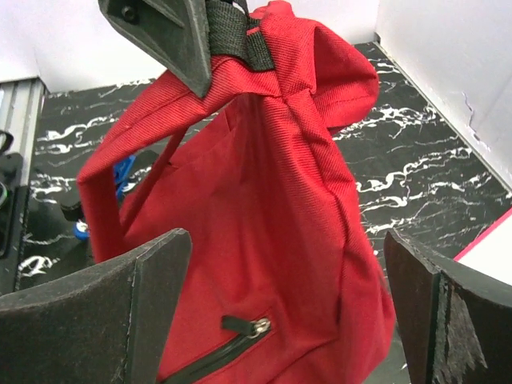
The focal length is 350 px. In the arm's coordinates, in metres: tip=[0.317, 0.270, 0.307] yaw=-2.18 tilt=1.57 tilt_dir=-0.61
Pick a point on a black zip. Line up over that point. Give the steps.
Black zip: at (252, 330)
Spot straight below the gripper: (285, 331)
Offset right in the image: about -0.025 m
Offset up in the image: about 0.009 m
Image right, in the arm's axes = (cos(yaw), sin(yaw)) = (cos(-2.18), sin(-2.18)) = (-0.572, -0.820)
Image up, in the arm's axes = (-sin(yaw), cos(yaw)) = (0.820, -0.572)
Move = offset right * image right + offset up * image up = -0.025 * (-0.572, -0.820) + 0.009 * (0.820, -0.572) = (0.022, 0.015) m
Goal = tip + move = (0.317, 0.270) + (0.022, 0.015) = (0.339, 0.285) m
Distance to move = sqrt(0.022^2 + 0.015^2) = 0.027 m
Lined up to begin with (within 0.02 m)? 0.027 >= 0.02, so no
